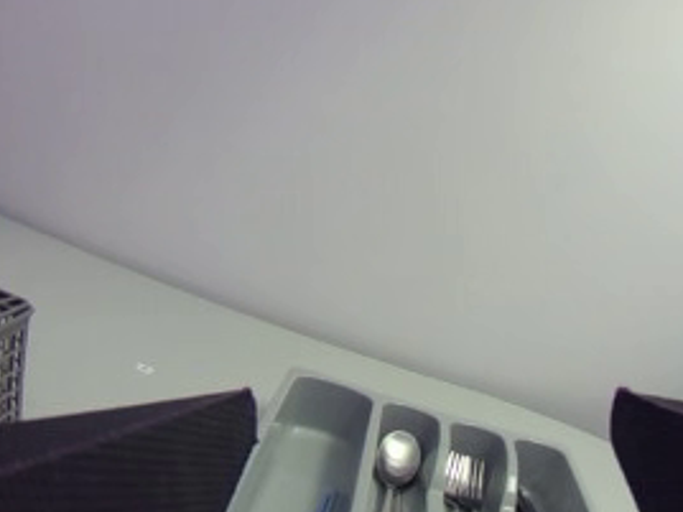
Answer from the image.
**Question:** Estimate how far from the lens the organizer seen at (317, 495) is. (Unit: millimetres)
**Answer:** 447

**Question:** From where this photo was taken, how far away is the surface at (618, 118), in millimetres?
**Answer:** 713

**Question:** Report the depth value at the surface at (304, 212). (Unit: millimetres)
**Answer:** 803

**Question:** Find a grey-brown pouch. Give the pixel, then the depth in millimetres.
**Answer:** not in this picture

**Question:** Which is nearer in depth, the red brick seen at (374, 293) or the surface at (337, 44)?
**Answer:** not in this picture

